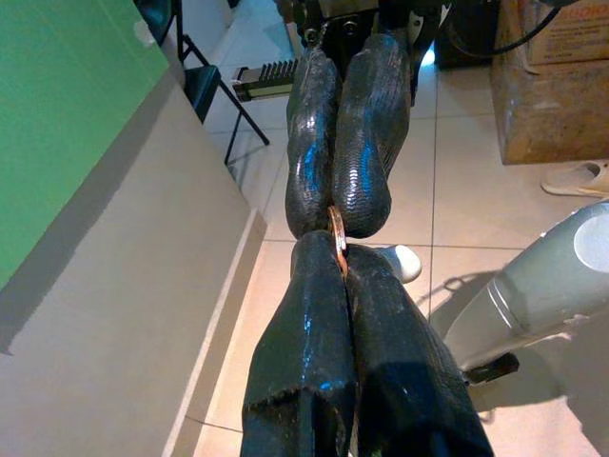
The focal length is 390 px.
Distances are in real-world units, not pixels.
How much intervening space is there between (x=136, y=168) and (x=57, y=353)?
35.9 centimetres

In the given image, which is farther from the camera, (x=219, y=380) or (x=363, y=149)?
(x=219, y=380)

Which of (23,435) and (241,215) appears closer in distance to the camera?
(23,435)

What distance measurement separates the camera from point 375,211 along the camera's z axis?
0.10 meters

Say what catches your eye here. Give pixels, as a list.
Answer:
- copper key ring (335, 231)

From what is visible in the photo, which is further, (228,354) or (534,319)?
(228,354)

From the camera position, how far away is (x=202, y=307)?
0.95 metres

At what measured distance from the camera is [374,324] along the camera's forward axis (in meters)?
0.07

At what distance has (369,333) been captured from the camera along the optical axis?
2.51 inches

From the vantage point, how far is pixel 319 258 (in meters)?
0.08

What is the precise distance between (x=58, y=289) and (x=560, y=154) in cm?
128.9

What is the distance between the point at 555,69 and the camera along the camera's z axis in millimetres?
916

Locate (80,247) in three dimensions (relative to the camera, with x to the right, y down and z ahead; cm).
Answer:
(-38.2, 2.6, 63.3)

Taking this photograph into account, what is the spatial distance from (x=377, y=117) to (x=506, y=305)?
40.3 cm

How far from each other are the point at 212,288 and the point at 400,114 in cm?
93.6

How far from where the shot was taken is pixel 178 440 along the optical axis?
2.745 ft

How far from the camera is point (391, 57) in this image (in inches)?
4.84

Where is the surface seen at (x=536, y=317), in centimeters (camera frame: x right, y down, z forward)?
(24.3, 9.2, 40.5)
